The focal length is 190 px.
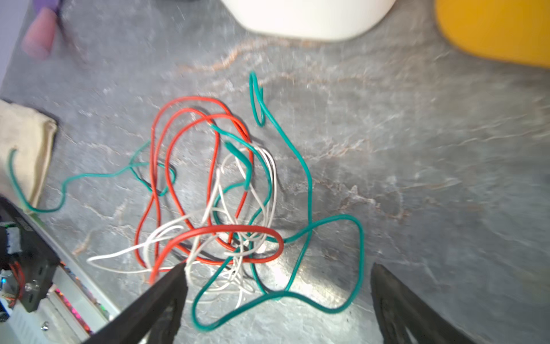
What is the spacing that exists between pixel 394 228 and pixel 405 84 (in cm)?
9.4

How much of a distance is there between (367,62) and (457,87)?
5.9 cm

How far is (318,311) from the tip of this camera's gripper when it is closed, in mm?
72

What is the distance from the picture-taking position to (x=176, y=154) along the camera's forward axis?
0.200 metres

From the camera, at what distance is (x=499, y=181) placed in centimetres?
11.4

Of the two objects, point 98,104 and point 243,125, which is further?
point 98,104

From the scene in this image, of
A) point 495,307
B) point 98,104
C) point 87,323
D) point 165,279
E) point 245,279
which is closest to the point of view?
point 165,279

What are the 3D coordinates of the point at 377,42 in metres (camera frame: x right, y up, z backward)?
(0.075, 0.087, -0.145)

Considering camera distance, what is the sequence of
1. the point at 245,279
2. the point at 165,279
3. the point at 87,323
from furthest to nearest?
the point at 87,323 > the point at 245,279 > the point at 165,279

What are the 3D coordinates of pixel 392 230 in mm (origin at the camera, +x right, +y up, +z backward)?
(76, -41, -129)

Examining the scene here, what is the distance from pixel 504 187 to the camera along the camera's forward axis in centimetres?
11.3

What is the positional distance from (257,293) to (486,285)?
14.7 cm

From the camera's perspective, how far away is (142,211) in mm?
208

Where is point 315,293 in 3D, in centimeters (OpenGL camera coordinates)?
(2.7, -8.8, -14.0)

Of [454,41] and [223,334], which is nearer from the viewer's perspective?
[454,41]

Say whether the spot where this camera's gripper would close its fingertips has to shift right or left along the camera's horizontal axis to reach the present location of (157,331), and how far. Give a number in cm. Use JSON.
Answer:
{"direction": "left", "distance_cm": 4.8}

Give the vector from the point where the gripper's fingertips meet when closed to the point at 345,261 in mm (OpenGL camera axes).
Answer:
(49, -13, -42)

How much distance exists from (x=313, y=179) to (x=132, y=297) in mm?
220

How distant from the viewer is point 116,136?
9.29 inches

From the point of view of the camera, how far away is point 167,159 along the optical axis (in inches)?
7.88

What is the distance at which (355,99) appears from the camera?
14.6cm

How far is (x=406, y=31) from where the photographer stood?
0.139 metres

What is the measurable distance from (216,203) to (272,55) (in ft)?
0.445

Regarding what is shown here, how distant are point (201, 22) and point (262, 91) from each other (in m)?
0.114

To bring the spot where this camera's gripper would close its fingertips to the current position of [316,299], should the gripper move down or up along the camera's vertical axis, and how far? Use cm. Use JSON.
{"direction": "down", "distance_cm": 4.1}

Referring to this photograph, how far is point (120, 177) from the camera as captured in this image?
0.739 ft
